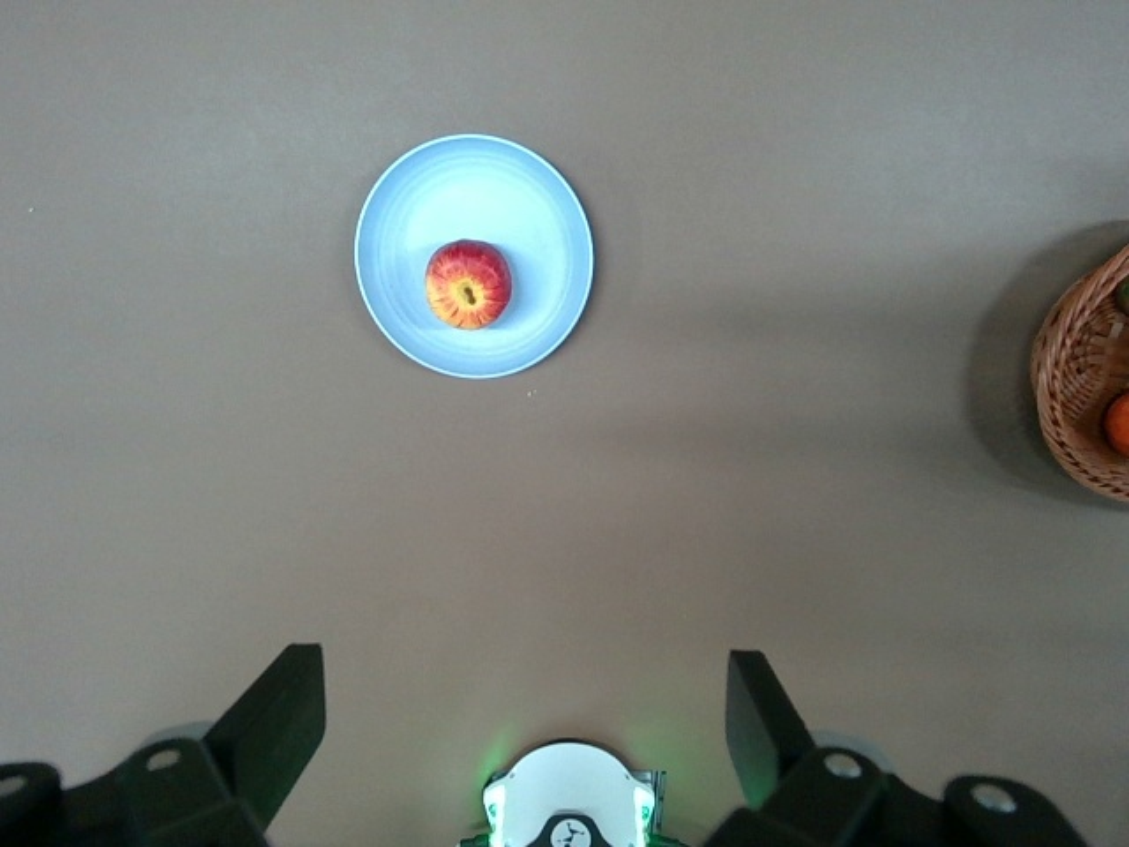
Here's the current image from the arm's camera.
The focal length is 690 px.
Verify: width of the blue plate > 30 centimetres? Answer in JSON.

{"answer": false}

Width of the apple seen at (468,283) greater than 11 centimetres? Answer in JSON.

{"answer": false}

